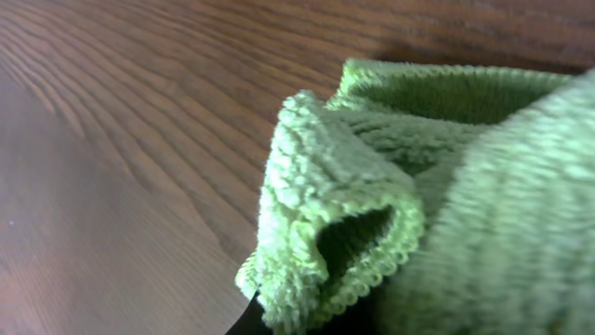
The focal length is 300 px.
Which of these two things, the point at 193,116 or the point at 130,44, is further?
the point at 130,44

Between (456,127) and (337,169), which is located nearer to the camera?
(337,169)

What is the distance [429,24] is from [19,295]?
1.361 feet

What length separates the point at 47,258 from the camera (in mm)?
266

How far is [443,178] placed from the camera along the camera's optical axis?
2.74 inches

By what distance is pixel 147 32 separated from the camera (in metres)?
0.196

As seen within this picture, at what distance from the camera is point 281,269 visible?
6.5 cm

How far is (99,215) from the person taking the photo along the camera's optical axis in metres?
0.222

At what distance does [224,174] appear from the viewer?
0.156 metres

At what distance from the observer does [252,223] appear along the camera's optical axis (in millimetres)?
146

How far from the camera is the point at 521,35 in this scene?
9.3 centimetres

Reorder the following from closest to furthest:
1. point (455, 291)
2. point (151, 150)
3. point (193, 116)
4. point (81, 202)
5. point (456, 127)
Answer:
1. point (455, 291)
2. point (456, 127)
3. point (193, 116)
4. point (151, 150)
5. point (81, 202)

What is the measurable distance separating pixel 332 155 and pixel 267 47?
9.7 cm

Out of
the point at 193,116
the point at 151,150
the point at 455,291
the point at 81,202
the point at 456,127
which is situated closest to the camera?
the point at 455,291

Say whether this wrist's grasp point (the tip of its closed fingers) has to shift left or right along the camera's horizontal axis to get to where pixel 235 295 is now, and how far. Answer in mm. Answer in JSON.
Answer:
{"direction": "left", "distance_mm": 29}

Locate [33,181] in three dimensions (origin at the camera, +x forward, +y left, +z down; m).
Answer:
(0.288, 0.252, 0.015)

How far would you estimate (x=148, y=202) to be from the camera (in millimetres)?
191

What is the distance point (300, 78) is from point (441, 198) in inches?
3.43

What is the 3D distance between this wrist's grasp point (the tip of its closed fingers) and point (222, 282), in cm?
7.5

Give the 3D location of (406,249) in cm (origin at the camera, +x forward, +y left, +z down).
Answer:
(6.2, -2.3, 1.7)

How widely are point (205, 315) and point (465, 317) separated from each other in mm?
139

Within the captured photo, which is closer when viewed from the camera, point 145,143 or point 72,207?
point 145,143

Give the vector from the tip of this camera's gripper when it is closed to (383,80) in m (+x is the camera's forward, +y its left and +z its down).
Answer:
(0.006, -0.030, -0.063)

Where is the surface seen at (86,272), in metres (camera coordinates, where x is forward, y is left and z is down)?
(0.230, 0.160, 0.082)

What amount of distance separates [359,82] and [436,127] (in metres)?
0.032

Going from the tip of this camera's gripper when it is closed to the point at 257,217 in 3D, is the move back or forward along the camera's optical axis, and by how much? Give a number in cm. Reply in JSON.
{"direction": "forward", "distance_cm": 5.0}

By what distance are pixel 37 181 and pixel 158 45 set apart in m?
0.205
